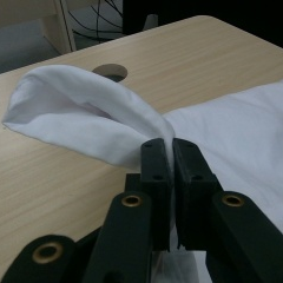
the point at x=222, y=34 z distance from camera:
416 mm
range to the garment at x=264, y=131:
233 mm
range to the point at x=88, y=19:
2095 mm
